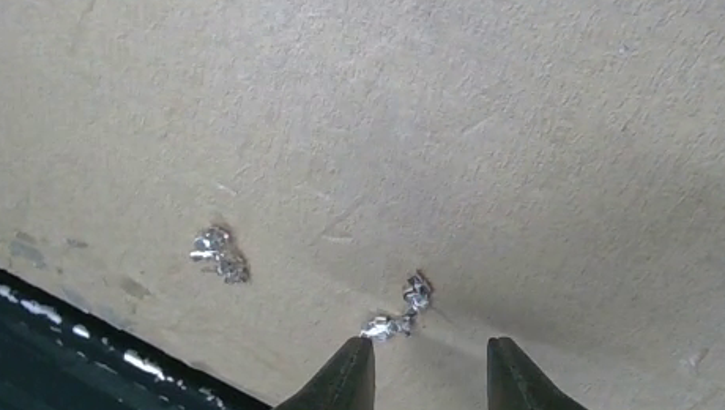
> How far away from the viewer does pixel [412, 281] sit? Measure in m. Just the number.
0.158
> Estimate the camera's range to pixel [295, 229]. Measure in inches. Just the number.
6.5
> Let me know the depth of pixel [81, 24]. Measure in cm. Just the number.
16.6
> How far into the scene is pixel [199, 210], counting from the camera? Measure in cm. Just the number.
17.5
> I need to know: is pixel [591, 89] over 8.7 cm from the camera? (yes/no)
yes
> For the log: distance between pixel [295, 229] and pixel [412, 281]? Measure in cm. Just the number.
3.1
